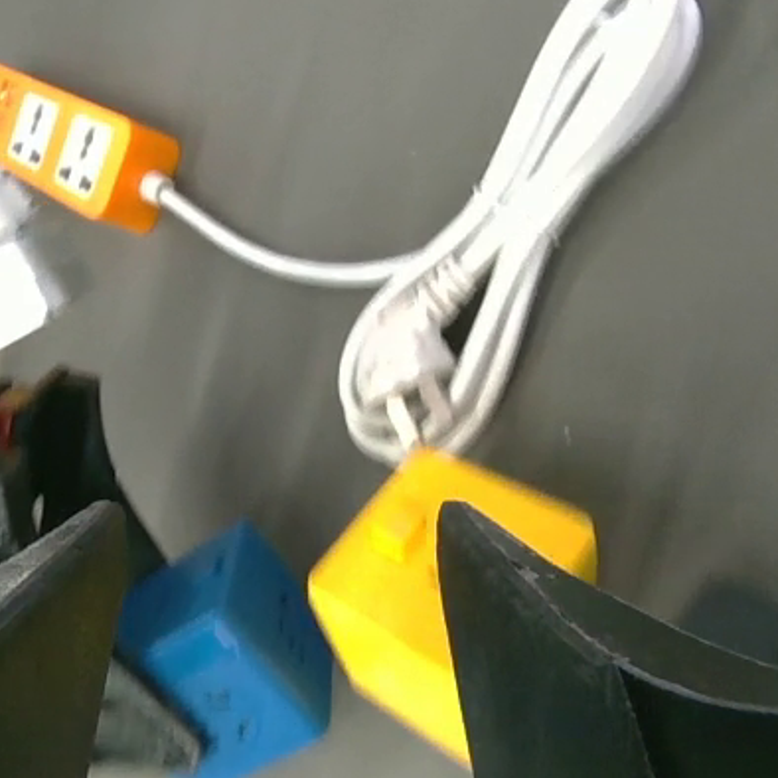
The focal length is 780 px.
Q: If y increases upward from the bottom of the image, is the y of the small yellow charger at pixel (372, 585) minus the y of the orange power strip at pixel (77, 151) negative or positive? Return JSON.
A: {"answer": "negative"}
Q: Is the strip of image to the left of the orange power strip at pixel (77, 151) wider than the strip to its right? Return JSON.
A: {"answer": "no"}
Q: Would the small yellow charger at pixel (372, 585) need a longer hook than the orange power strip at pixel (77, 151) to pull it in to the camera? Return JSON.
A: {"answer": "no"}
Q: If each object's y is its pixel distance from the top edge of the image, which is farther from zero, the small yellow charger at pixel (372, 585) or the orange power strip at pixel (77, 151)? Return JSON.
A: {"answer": "the small yellow charger"}
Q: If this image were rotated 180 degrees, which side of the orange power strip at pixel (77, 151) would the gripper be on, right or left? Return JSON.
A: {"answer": "left"}
